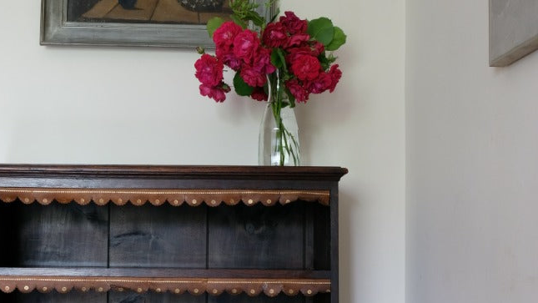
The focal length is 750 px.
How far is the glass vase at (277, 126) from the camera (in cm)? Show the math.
Edge pixels: (271, 95), (271, 166)
Physical span ≈ 20.3 cm
Span in pixels = 166 − 95 = 71 px
Depth = focal length × physical span ÷ span in pixels = 750 × 20.3 ÷ 71 = 214.4 cm
